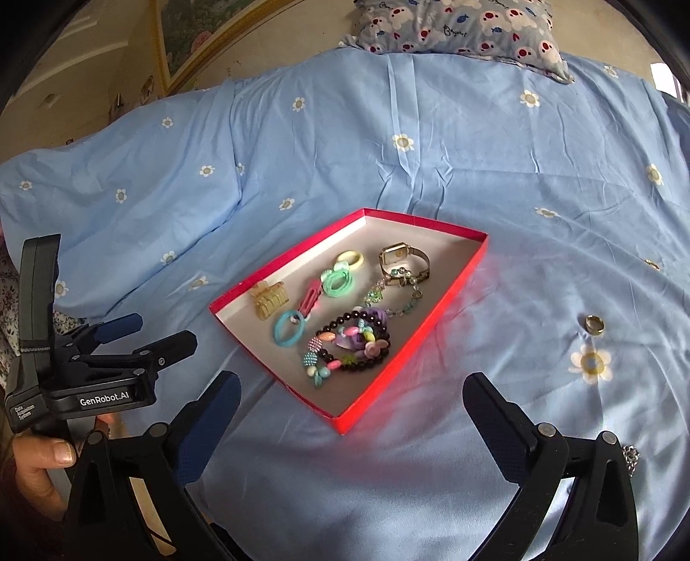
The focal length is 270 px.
Checking: how far is the spot at (211, 185) from my camera right now? (in cm) Answer: 70
Taking depth into account, what's the distance between the spot at (131, 379) and the spot at (390, 189)? (in cm) Answer: 54
How much more depth does the spot at (262, 212) have than the spot at (390, 189)? (in cm) Answer: 14
farther from camera: the spot at (131, 379) than the spot at (524, 240)? Yes or no? Answer: No
Estimate the distance from the camera to the spot at (165, 226). (in cm) Answer: 58
depth of the spot at (295, 346)
(in cm) Answer: 24
